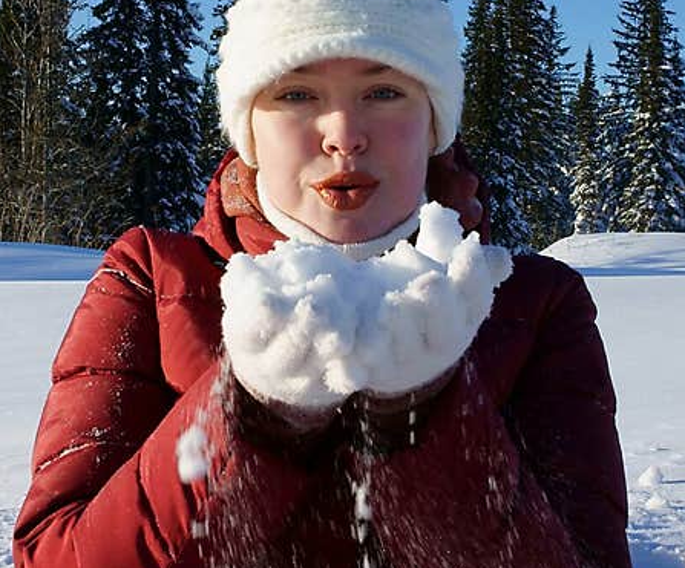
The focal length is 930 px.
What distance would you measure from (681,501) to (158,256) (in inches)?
101

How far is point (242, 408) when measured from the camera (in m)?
1.17

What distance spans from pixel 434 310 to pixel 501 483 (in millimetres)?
400

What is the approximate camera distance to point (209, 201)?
2.10 meters

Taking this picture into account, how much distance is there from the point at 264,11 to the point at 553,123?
37.7 metres

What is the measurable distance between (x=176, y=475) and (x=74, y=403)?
592 millimetres

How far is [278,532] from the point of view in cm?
132

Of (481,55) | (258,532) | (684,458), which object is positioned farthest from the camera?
(481,55)

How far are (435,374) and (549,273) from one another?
104cm

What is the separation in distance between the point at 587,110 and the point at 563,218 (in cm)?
900

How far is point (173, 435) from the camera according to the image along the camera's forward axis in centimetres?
129

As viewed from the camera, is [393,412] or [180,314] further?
[180,314]

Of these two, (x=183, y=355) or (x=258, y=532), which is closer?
(x=258, y=532)

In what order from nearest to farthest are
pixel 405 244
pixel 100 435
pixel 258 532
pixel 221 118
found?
pixel 405 244
pixel 258 532
pixel 100 435
pixel 221 118

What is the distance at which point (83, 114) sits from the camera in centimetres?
2587

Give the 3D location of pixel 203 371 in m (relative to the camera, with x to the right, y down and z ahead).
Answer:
(-0.27, 0.17, 1.82)

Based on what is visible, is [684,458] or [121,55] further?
[121,55]

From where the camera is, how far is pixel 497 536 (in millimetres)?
1390

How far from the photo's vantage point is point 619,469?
1.91 m

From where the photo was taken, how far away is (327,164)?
68.8 inches

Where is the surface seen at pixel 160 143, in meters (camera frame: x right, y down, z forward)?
(-5.43, -4.21, 27.59)

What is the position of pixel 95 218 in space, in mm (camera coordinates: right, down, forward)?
(-7025, -1891, 26477)

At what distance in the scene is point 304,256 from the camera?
1073 millimetres
